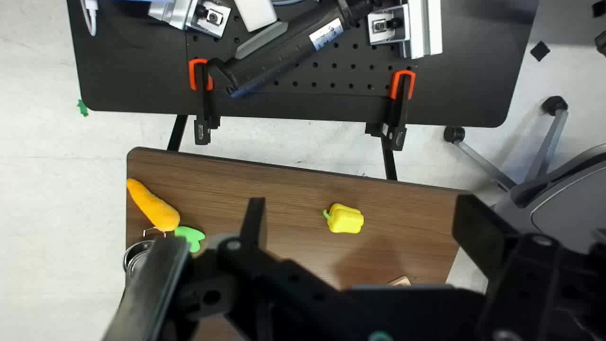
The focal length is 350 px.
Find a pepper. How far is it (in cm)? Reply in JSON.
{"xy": [345, 219], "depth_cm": 59.4}
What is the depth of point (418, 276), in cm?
70.6
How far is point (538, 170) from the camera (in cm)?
124.1
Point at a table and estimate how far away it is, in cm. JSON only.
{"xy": [294, 189], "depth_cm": 61.2}
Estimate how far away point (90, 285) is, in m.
1.454
